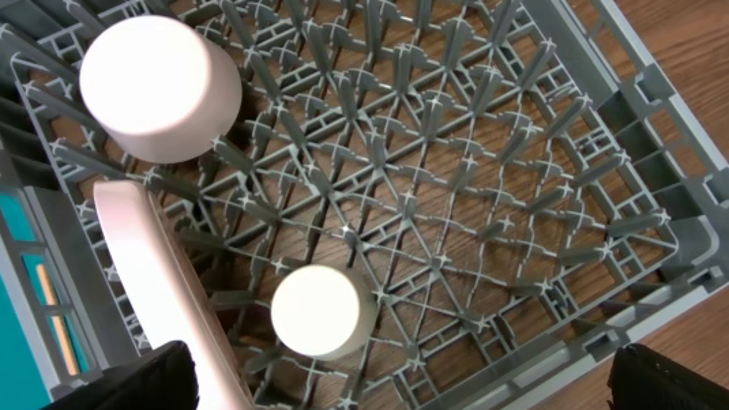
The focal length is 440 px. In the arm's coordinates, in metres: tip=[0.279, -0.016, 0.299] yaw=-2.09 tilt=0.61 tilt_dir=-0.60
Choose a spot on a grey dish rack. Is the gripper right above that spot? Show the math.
Grey dish rack: pixel (387, 125)
Spot straight below the gripper: (388, 306)
Gap right in the picture ≈ -0.002 m
Gap up in the picture ≈ 0.161 m
Picture right, in the arm's axes = (cos(yaw), sin(yaw)) = (cos(-2.09), sin(-2.09)) = (-0.496, -0.868)
Picture up, in the arm's axes = (-sin(yaw), cos(yaw)) = (0.868, -0.496)
Move = gap right * picture right + gap up * picture up = -0.002 * (-0.496, -0.868) + 0.161 * (0.868, -0.496) = (0.141, -0.078) m
Target = tip + move = (0.279, -0.016) + (0.141, -0.078) = (0.420, -0.094) m
Length of the move = sqrt(0.141^2 + (-0.078)^2) = 0.161 m
Lined up (within 0.02 m)? 0.161 >= 0.02, so no
